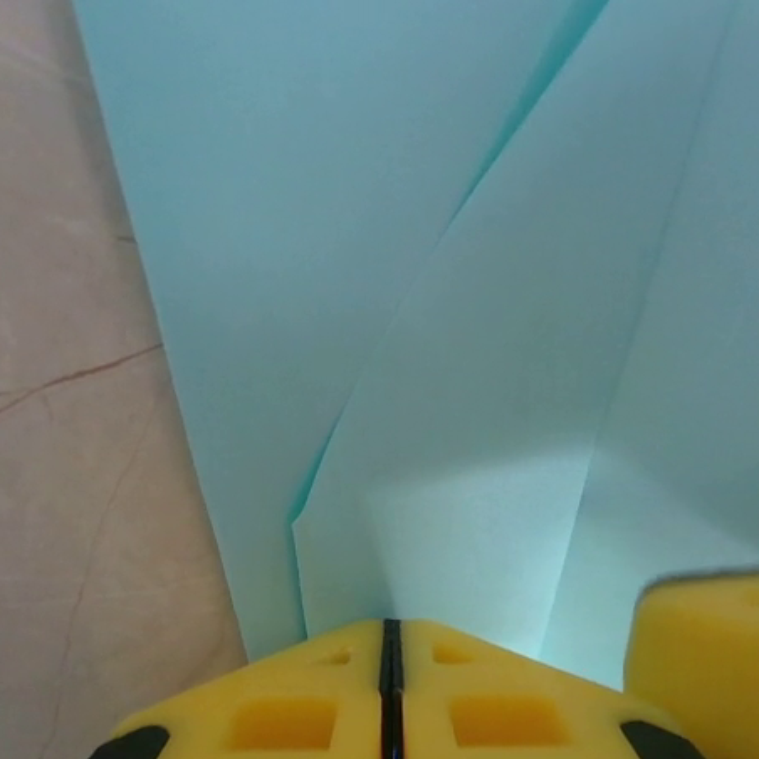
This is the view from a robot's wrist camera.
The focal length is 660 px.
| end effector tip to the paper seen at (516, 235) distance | 60 millimetres |
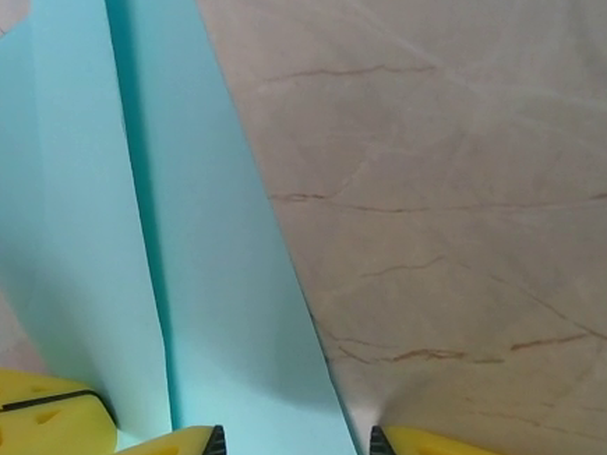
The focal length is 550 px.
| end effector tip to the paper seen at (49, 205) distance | 73 millimetres |
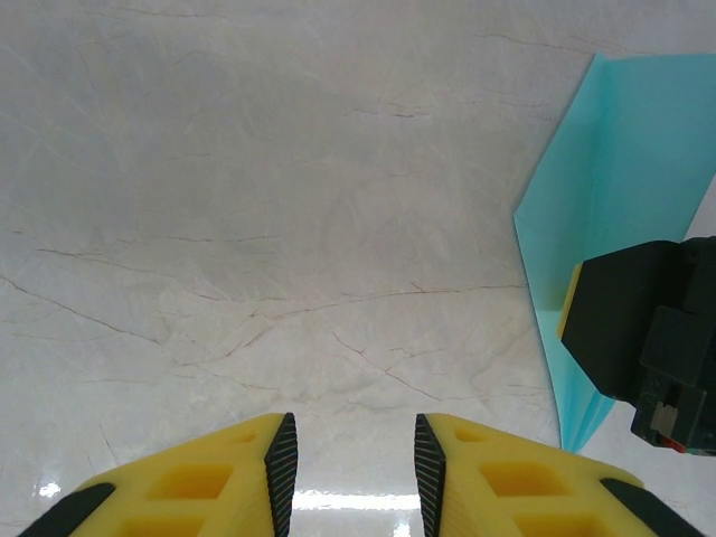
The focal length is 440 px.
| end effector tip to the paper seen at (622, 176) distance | 211 millimetres |
